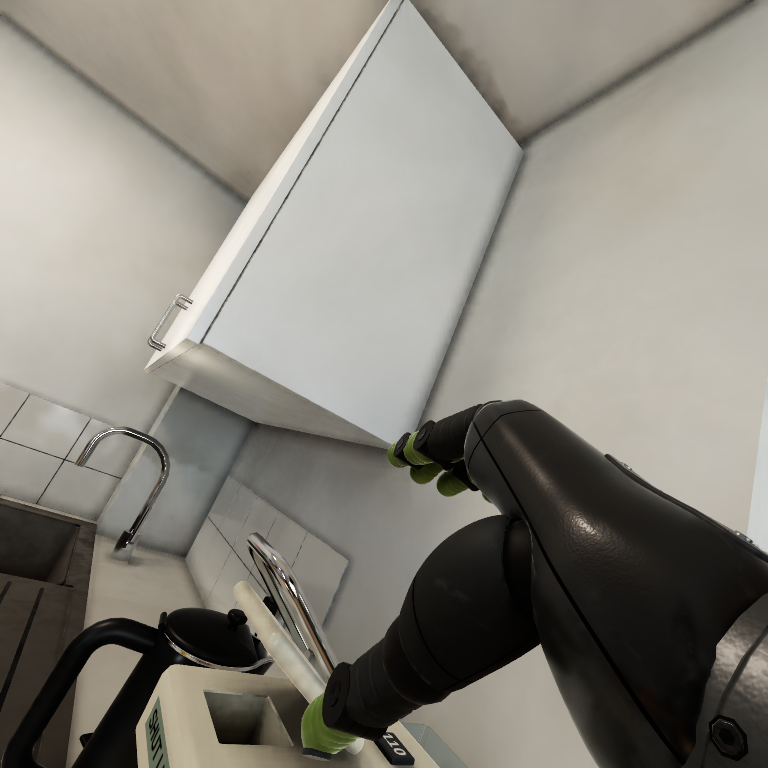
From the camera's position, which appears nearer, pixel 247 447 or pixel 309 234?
pixel 309 234

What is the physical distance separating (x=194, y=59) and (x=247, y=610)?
4.768ft

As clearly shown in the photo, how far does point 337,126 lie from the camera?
26.43 inches

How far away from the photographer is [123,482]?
52.41 inches

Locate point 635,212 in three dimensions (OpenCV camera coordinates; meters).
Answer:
(0.380, -0.259, 0.604)

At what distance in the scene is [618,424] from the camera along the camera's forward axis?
468mm

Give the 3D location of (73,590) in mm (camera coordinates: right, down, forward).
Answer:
(-663, 441, 855)

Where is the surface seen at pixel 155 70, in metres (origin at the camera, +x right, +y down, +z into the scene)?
(-0.704, -0.966, 1.233)

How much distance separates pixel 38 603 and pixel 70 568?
20.2 cm

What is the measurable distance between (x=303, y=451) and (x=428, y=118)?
0.823 meters

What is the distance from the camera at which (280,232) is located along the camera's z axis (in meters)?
0.612

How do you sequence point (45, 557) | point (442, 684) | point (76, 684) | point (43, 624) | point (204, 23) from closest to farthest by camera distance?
point (442, 684) → point (76, 684) → point (43, 624) → point (204, 23) → point (45, 557)

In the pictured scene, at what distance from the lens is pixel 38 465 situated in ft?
4.249

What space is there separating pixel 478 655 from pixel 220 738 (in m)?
0.314

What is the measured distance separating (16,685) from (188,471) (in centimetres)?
87.4

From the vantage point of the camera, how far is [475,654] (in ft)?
0.298

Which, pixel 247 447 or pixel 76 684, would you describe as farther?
pixel 247 447

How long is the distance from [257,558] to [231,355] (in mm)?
329

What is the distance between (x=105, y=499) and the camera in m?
1.392

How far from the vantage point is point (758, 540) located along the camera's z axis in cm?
35.7

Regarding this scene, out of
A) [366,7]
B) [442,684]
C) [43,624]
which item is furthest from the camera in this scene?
[366,7]

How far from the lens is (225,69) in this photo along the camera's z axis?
113.1 cm
